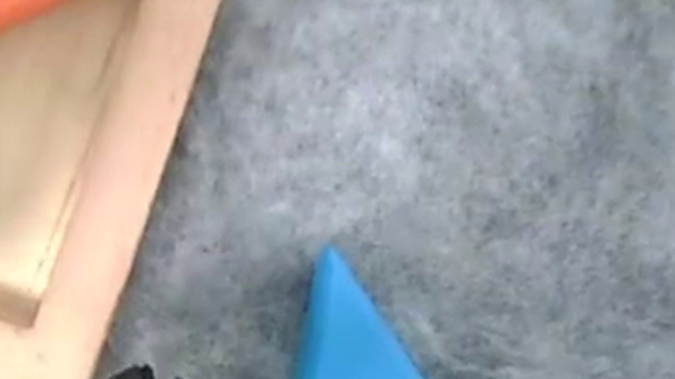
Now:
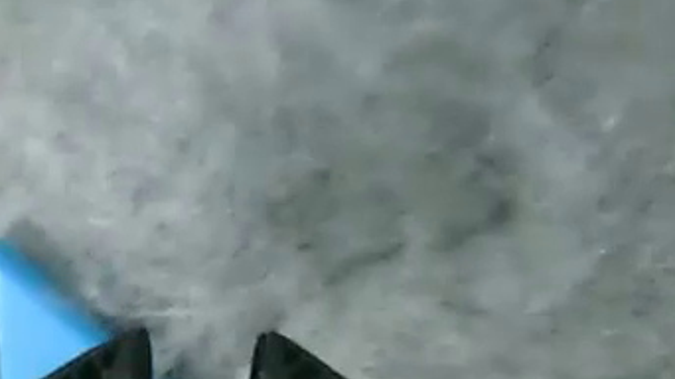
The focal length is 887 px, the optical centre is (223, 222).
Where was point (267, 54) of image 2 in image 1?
out of view
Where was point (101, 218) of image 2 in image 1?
[443, 244]
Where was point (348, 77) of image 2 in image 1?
out of view
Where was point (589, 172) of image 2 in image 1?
out of view
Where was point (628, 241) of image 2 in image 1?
out of view
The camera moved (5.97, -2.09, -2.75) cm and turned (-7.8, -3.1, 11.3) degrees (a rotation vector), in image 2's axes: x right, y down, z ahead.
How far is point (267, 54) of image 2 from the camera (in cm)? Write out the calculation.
Match in image 1: out of view, so can't triangulate
Depth ≈ 15.1 cm
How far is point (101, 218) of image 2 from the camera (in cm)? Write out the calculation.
Match in image 1: (443, 244)
Lens distortion: small
Without the rotation = (443, 244) rotated by (7.8, 3.1, -11.3) degrees = (485, 73)
Parallax in x = 485 − 101 = 384 px
Pixels from centre = 485 − 223 = 262 px
Depth = (focal length × move right − pixels from centre × move ahead) / parallax = (887 × 5.97 − 262 × (-2.75)) / 384 = (5295.39 − (-720.5)) / 384 = 6015.89 / 384 = 15.7 cm
